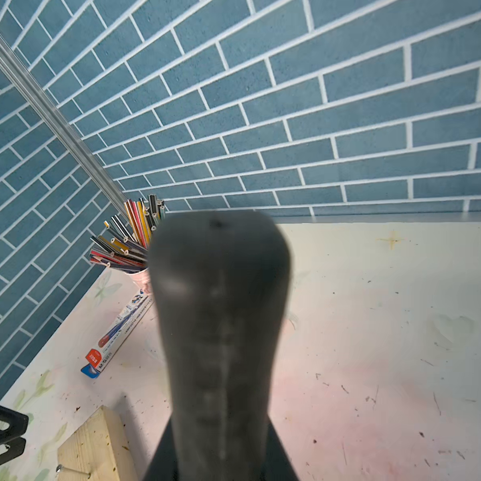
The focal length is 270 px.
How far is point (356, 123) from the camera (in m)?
0.372
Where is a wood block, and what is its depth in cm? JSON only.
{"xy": [95, 451], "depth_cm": 34.4}
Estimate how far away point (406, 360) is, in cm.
29.0
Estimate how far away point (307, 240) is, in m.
0.465
